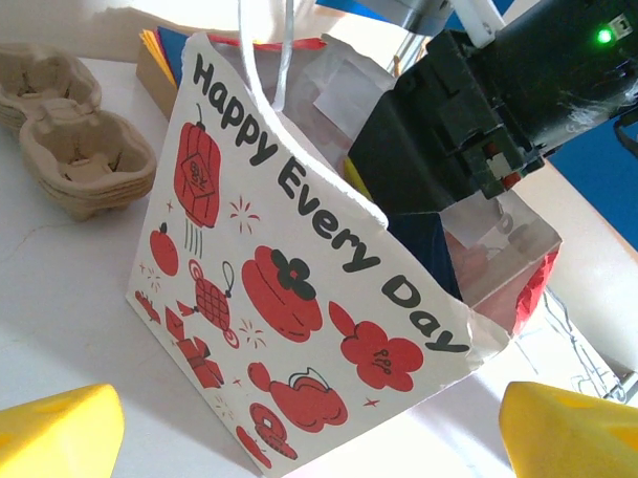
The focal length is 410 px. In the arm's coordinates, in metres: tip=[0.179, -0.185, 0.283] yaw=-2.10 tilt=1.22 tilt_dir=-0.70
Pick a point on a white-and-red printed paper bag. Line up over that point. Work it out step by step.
White-and-red printed paper bag: at (283, 295)
Where the gripper would land: below the picture
Offset right in the picture ≈ 0.024 m
Offset up in the picture ≈ 0.093 m
Picture right, in the arm's axes = (cos(yaw), sin(yaw)) = (cos(-2.10), sin(-2.10)) = (-0.505, -0.863)
Picture up, in the arm's axes = (-sin(yaw), cos(yaw)) = (0.863, -0.505)
Move = offset right × picture right + offset up × picture up = 0.024 × (-0.505, -0.863) + 0.093 × (0.863, -0.505) = (0.068, -0.068) m
Target = tip + move = (0.179, -0.185) + (0.068, -0.068) = (0.247, -0.253) m
Length of the move = √(0.068² + (-0.068)²) = 0.096 m
Lined up before moving (within 0.02 m)? 0.096 ≥ 0.02, so no
